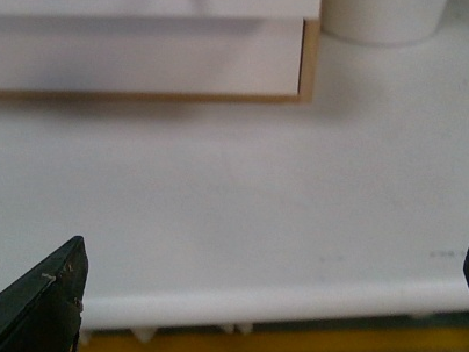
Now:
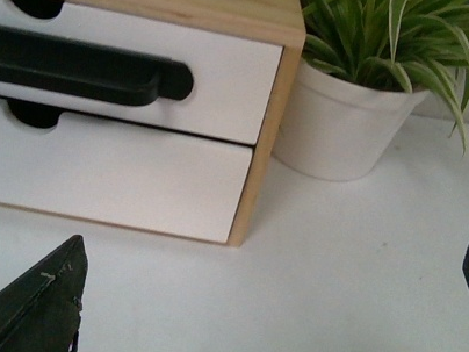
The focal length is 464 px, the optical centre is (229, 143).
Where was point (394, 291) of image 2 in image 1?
out of view
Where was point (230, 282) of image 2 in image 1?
[306, 129]
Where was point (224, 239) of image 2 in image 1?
[293, 94]
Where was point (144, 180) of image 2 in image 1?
[202, 35]
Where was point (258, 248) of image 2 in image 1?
[329, 102]
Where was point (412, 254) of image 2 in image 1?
out of view
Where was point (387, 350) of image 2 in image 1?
out of view
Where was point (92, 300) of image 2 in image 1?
[171, 156]
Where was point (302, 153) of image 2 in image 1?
[357, 22]
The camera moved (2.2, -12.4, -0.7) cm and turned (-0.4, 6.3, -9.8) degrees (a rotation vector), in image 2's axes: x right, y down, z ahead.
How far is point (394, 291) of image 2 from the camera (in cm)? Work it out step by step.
In image 1: out of view, so can't triangulate
Depth ≈ 41.5 cm
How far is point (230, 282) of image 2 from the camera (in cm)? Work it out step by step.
In image 1: (306, 129)
Lens distortion: small
Without the rotation = (306, 129) rotated by (0.4, -6.3, 9.8) degrees = (256, 135)
Disparity in y = 135 − 282 = -147 px
Pixels from centre = 135 − 143 = -8 px
Depth = (focal length × move down − pixels from centre × move ahead) / disparity = (464 × (-12.4) − (-8) × (-0.7)) / (-147) = (-5753.6 − 5.6) / (-147) = -5759.2 / (-147) = 39.2 cm
